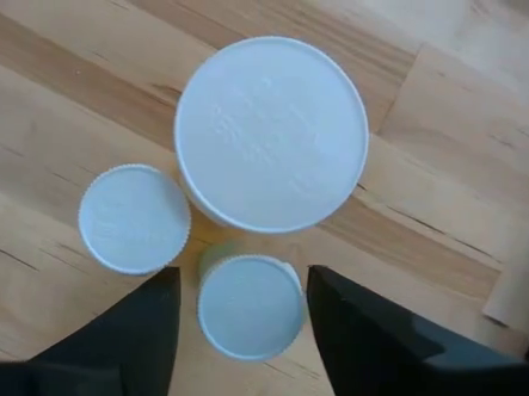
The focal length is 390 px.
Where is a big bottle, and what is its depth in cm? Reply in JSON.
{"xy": [271, 135], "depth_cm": 8.8}
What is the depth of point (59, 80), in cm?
14.8
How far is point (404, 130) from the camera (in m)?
0.157
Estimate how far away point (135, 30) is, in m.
0.150
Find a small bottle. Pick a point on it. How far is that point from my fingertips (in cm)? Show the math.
Where the fingertips would meet: at (251, 279), depth ≈ 10.9 cm
Small bottle: at (133, 220), depth ≈ 9.1 cm
Forward = object depth - fingertip depth = 9.1 - 10.9 = -1.8 cm
Right of the fingertips ≈ -3.0 cm
Down from the fingertips ≈ -1.7 cm
Distance = √(forward² + right² + down²) = √((-1.8)² + (-3.0)² + (-1.7)²) = 3.9 cm
